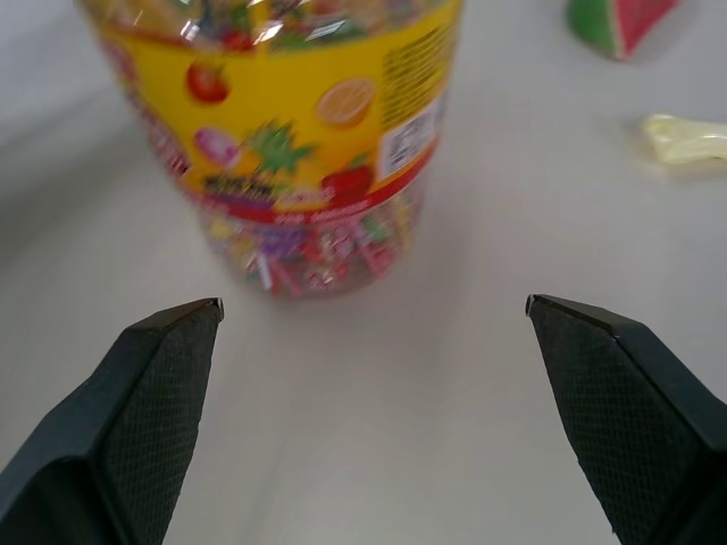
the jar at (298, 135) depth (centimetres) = 14
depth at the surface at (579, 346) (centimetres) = 8
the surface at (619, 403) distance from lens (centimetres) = 7
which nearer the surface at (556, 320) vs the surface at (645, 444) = surface at (645, 444)
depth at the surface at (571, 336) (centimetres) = 8
